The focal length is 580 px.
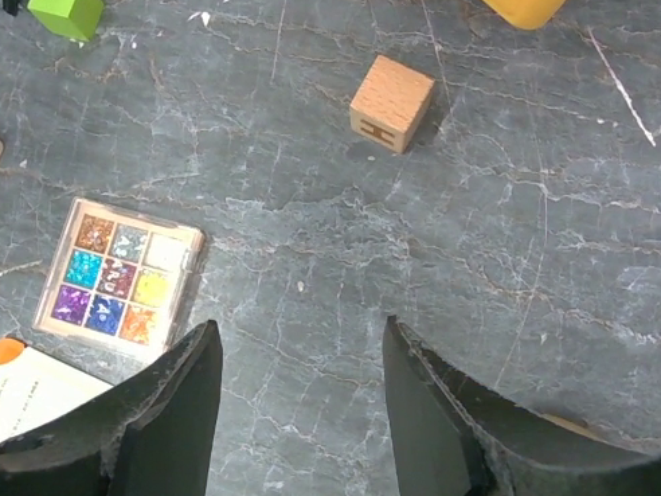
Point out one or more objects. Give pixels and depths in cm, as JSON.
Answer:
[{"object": "multicolour palette", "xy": [120, 277], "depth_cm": 29.2}, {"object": "green cube", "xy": [65, 4], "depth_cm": 30.1}, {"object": "wooden cube", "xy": [392, 102], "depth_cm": 27.3}]

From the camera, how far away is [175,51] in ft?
1.046

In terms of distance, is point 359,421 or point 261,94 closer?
point 359,421

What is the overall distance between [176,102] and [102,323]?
123 mm

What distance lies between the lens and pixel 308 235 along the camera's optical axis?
0.967ft

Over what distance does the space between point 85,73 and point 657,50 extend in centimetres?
30.1

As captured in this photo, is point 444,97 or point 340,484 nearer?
point 340,484

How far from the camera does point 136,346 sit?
11.22 inches

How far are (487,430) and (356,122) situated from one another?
8.96 inches

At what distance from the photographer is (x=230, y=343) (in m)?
0.287

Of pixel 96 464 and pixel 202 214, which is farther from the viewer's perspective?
pixel 202 214

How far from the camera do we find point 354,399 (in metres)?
0.278

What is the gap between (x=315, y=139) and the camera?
0.304 metres

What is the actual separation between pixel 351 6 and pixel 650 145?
6.61 inches

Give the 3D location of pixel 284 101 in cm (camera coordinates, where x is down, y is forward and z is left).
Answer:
(-7.7, 30.9, 2.5)

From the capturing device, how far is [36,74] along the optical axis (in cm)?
32.3

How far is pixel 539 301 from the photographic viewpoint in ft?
0.922

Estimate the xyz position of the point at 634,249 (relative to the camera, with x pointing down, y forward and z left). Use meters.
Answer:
(0.001, 0.282, -0.145)
